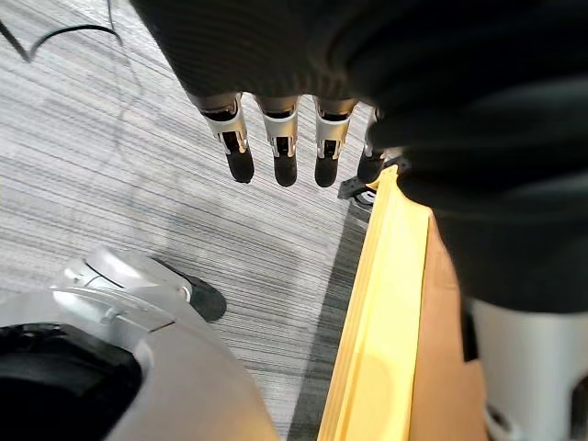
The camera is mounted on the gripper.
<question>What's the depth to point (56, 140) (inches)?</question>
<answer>19.1</answer>
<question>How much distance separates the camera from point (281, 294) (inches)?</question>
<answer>25.3</answer>
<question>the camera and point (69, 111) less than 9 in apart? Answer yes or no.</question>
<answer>No.</answer>
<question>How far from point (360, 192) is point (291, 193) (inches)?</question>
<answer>6.7</answer>
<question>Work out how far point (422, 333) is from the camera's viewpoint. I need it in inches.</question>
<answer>21.3</answer>
